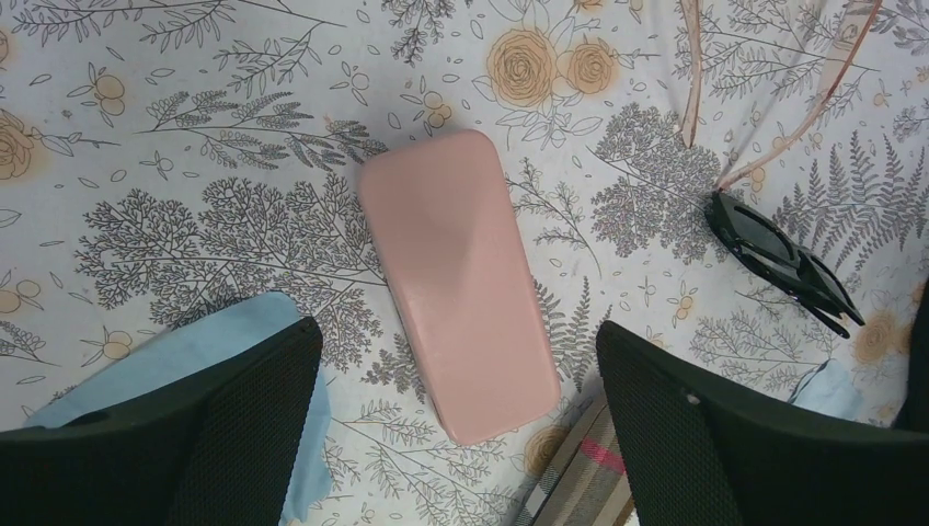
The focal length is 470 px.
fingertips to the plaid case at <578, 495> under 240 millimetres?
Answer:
yes
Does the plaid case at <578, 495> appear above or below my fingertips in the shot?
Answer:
below
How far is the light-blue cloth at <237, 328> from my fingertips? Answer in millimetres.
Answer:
140
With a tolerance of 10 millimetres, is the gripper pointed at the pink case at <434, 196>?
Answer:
no
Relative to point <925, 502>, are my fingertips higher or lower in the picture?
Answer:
higher
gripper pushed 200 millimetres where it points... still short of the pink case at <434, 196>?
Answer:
no
